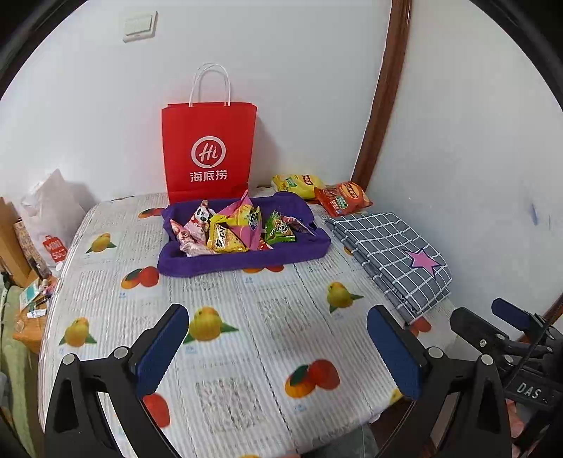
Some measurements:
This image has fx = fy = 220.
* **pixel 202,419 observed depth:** 7.6 in
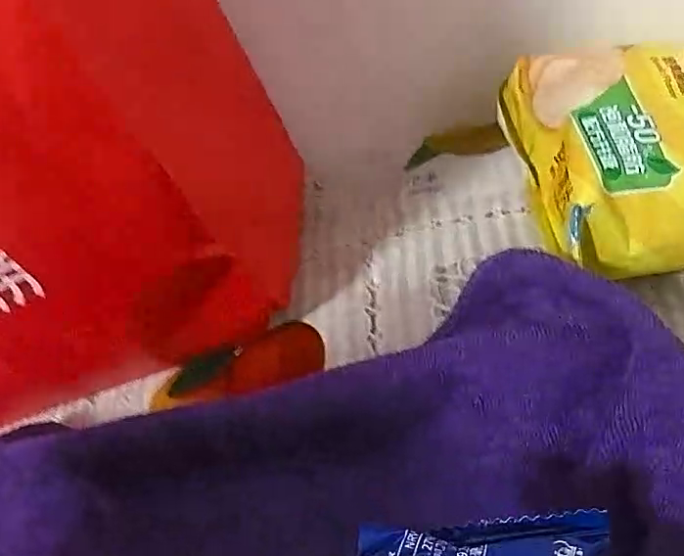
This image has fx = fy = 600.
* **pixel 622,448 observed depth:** 5.2 in
